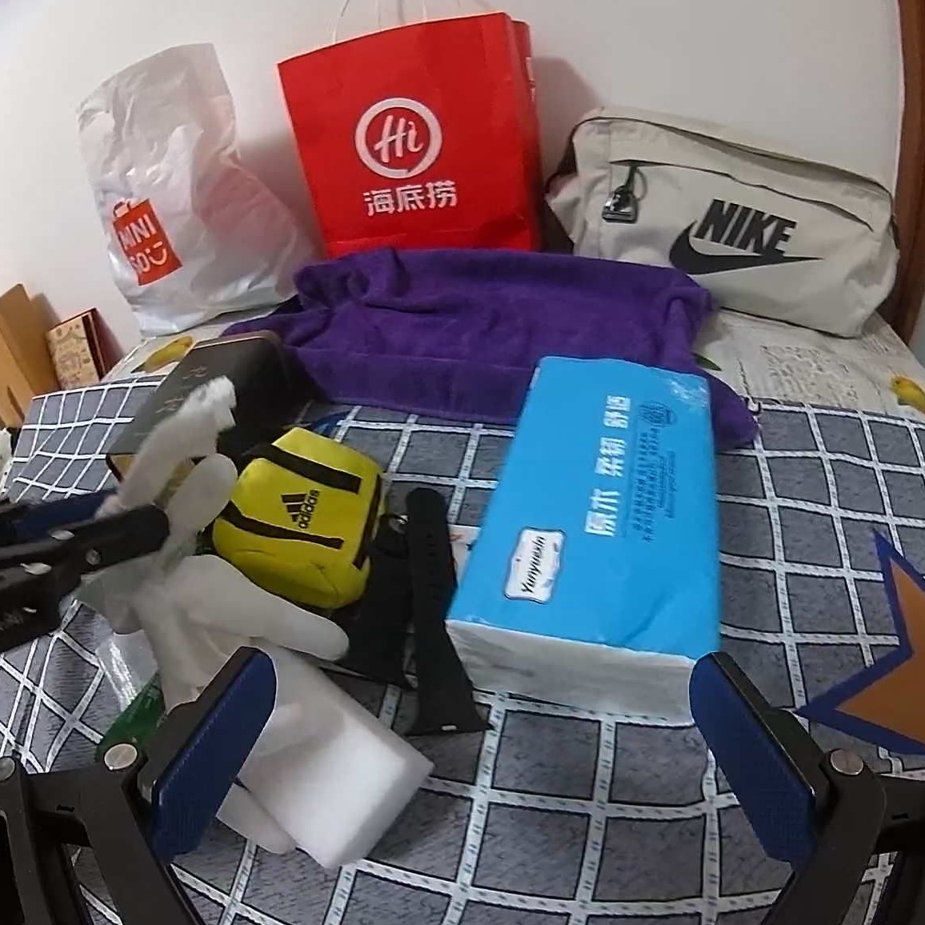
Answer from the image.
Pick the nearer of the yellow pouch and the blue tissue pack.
It looks like the blue tissue pack is nearer.
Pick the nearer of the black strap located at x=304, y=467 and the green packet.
It looks like the green packet is nearer.
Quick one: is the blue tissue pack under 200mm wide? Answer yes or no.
Yes.
